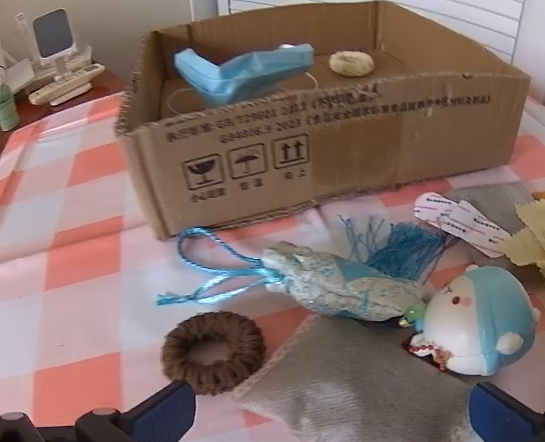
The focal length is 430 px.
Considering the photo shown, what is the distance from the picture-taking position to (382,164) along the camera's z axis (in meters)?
0.254

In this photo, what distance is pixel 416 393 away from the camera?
14.8cm

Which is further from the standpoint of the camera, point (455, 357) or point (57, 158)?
point (57, 158)

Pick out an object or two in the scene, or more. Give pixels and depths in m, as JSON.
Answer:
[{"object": "grey pouch", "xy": [366, 409], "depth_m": 0.141}, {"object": "cardboard box", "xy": [337, 153], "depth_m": 0.242}, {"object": "checked worktop", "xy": [53, 267], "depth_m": 0.253}]

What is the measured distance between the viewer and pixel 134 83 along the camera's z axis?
271mm

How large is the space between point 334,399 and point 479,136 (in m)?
0.201

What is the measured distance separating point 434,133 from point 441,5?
15.11 inches

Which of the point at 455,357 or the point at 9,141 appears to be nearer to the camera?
the point at 455,357

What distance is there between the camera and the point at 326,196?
26.2 cm

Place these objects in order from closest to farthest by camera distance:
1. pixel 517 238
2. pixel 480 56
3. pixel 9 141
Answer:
1. pixel 517 238
2. pixel 480 56
3. pixel 9 141

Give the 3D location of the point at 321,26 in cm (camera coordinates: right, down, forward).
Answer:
(4.6, -21.5, 42.9)

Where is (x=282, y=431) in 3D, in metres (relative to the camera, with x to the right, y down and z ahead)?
(0.002, 0.087, 0.162)

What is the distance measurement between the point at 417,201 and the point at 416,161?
0.085 feet

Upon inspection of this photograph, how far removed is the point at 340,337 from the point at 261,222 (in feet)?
0.350

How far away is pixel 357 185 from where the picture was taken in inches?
10.27

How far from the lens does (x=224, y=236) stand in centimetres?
25.6

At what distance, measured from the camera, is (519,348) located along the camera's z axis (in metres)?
0.141

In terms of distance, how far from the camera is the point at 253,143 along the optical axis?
0.225 meters
